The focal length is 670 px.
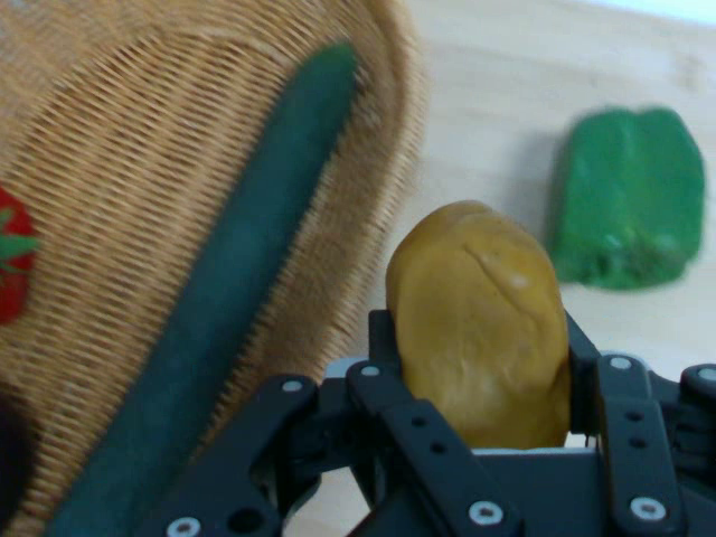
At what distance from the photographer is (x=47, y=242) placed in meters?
0.35

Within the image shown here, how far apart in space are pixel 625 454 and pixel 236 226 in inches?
9.08

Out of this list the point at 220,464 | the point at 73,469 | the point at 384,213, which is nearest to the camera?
the point at 220,464

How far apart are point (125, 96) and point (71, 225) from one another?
0.262 ft

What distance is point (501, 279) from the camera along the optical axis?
0.16 meters

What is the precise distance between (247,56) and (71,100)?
101 millimetres

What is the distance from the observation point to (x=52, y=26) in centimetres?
38.3

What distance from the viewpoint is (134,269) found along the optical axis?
348 millimetres

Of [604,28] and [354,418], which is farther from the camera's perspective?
[604,28]

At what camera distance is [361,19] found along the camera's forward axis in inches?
13.67

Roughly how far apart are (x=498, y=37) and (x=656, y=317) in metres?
0.17

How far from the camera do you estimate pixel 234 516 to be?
0.337 feet

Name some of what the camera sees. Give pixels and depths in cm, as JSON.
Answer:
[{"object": "yellow-brown potato", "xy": [479, 324], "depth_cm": 15.9}, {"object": "dark green cucumber", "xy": [234, 302], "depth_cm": 30.3}]

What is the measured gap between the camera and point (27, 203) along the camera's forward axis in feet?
1.18

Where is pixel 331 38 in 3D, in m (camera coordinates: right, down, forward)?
(-0.015, -0.126, 0.372)

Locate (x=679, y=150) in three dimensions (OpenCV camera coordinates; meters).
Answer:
(0.148, -0.054, 0.316)

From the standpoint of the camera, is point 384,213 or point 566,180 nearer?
point 384,213

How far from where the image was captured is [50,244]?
355mm
